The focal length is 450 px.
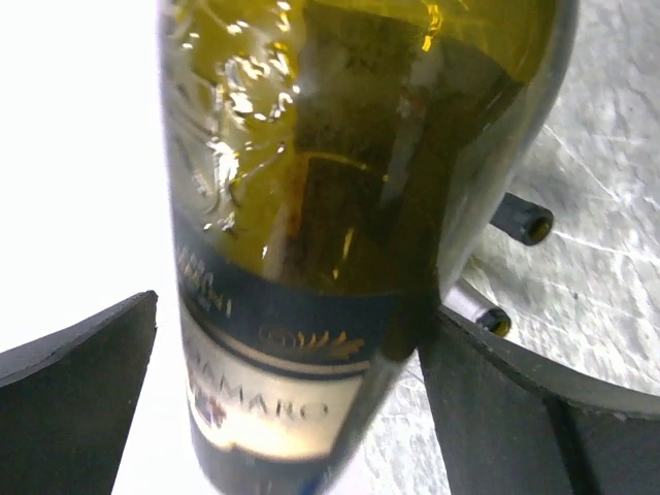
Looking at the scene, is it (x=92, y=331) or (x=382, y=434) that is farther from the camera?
(x=382, y=434)

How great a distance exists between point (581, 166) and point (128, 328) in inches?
13.09

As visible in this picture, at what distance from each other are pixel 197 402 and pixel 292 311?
0.063 meters

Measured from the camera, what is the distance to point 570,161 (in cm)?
34.3

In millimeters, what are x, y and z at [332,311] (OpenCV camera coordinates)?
(0, 14, 95)

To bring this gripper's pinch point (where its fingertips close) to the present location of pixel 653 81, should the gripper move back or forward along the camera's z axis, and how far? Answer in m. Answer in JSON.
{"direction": "forward", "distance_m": 0.138}

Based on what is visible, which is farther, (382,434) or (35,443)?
(382,434)

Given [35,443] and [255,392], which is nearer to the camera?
[35,443]

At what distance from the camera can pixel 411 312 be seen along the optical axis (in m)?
0.109

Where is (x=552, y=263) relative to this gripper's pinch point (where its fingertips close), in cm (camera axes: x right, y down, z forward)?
(19.3, -0.6, 21.8)

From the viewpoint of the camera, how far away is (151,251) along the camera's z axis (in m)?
0.654

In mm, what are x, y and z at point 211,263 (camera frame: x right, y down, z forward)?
(-26, 3, 95)

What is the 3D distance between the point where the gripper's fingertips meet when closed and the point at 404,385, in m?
0.490

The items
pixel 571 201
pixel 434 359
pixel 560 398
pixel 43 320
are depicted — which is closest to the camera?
pixel 560 398

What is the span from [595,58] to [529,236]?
0.131m

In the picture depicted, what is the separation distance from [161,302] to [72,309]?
123mm

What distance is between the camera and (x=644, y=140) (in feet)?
0.964

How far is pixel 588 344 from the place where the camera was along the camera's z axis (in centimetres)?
34.1

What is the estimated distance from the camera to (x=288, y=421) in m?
0.120

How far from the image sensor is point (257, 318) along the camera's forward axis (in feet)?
0.319

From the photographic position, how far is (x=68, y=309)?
613 millimetres

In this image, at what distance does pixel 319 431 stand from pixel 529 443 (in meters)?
0.063

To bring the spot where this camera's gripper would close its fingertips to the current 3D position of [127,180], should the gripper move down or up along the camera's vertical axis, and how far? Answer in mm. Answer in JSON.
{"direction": "up", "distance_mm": 114}

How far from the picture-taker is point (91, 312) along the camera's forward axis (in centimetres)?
62.5

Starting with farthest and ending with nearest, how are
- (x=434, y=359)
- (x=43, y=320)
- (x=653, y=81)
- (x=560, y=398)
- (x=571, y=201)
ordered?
(x=43, y=320) > (x=571, y=201) > (x=653, y=81) > (x=434, y=359) > (x=560, y=398)

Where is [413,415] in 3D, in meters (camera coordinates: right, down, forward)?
(0.106, 0.217, 0.580)

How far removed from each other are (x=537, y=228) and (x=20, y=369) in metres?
0.325
